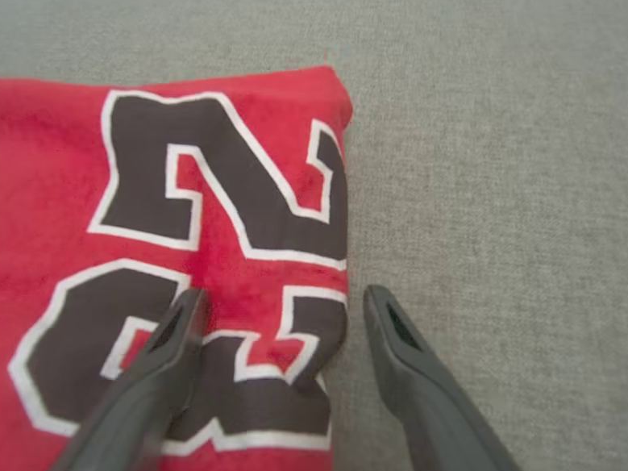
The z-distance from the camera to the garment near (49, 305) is 9.2 cm.
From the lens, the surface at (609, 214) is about 12.2 cm away.
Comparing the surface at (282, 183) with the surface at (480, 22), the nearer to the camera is the surface at (282, 183).
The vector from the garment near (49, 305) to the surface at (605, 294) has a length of 14.4 cm.
